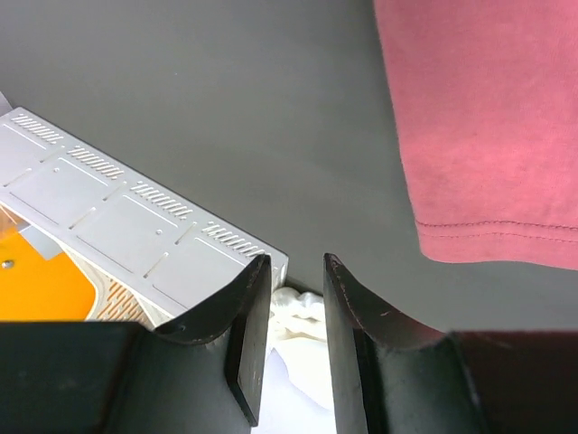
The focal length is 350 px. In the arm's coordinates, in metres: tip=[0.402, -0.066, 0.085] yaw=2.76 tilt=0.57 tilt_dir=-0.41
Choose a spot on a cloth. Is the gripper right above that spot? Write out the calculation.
Cloth: pixel (482, 72)
Spot straight below the gripper: (365, 172)
Offset right in the picture ≈ 0.037 m
Offset up in the picture ≈ 0.067 m
Picture right, in the arm's axes = (cos(yaw), sin(yaw)) = (cos(2.76), sin(2.76)) = (-0.928, 0.372)
Picture up, in the arm's axes = (-sin(yaw), cos(yaw)) = (-0.372, -0.928)
Move = offset right × picture right + offset up × picture up = 0.037 × (-0.928, 0.372) + 0.067 × (-0.372, -0.928) = (-0.059, -0.048) m
Goal = tip + move = (0.402, -0.066) + (-0.059, -0.048) = (0.343, -0.114) m
Length of the move = √((-0.059)² + (-0.048)²) = 0.076 m
Lined up (within 0.02 m)? 0.076 ≥ 0.02, so no
